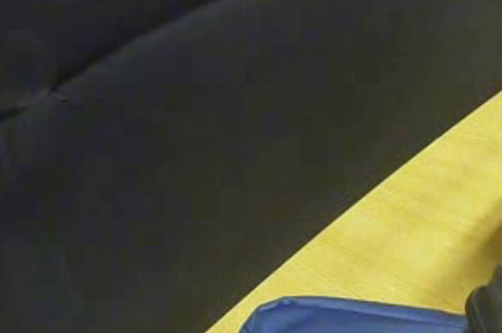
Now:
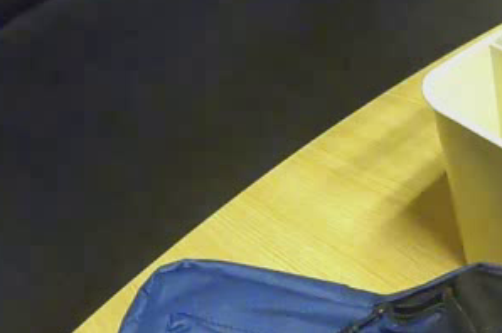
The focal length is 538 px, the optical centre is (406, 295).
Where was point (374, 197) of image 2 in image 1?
[451, 235]
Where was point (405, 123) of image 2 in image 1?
[474, 162]
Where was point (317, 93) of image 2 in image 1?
[387, 133]
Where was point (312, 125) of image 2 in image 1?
[384, 165]
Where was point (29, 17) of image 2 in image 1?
[106, 63]
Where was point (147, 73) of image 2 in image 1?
[226, 118]
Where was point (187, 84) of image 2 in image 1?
[265, 129]
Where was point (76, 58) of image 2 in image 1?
[156, 104]
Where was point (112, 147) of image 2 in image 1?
[194, 191]
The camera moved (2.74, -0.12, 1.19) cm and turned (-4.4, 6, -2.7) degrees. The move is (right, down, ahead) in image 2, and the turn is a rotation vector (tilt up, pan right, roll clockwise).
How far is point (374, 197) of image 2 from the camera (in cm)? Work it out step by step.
Same point in image 1: (451, 235)
Lens distortion: too large to triangulate
Estimated depth ≈ 54.0 cm
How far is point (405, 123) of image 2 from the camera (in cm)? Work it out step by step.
Same point in image 1: (474, 162)
Lens distortion: too large to triangulate
Estimated depth ≈ 60.3 cm
